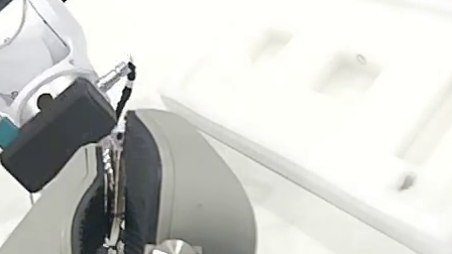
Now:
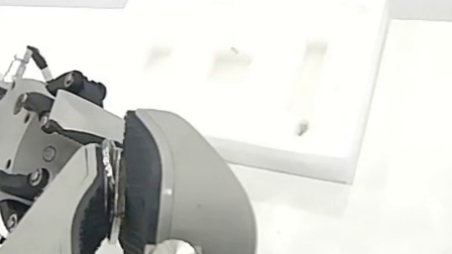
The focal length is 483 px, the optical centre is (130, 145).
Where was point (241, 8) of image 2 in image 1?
[387, 6]
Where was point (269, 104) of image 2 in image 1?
[379, 139]
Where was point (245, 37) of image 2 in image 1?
[380, 45]
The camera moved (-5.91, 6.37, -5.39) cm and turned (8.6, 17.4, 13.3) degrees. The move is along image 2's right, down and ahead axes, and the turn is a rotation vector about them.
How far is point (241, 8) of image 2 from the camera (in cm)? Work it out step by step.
In image 1: (387, 6)
Lens distortion: too large to triangulate
Depth by eye ~ 54.4 cm
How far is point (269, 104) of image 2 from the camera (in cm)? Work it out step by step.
In image 1: (379, 139)
Lens distortion: too large to triangulate
Depth by eye ~ 47.3 cm
